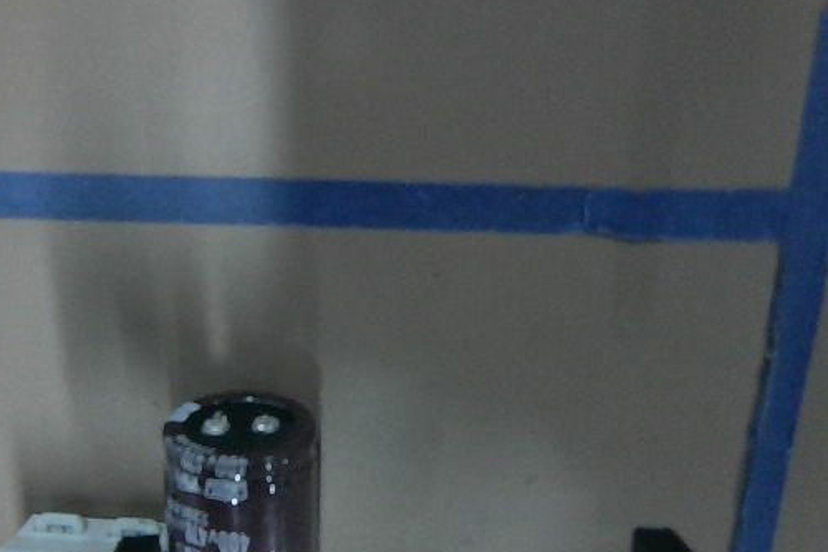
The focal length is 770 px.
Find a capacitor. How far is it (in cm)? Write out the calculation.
Location: (239, 450)
Opposite edges: (168, 531), (313, 531)
Apparent span = 313 - 168 = 145 px
Actual span ≈ 3.1 cm
Depth = focal length * actual span / apparent span = 770 * 3.1 / 145 = 16.5 cm
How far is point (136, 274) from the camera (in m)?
0.174
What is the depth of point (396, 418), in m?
0.176
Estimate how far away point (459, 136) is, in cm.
15.9
